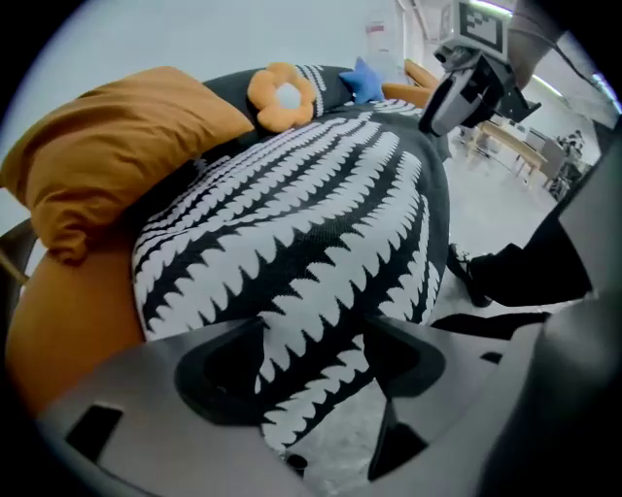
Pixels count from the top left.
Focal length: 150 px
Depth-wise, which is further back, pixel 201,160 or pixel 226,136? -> Pixel 201,160
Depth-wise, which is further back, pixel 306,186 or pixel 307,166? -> Pixel 307,166
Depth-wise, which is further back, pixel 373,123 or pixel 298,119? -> Pixel 298,119
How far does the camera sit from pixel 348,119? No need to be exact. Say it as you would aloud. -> Four hundred two millimetres
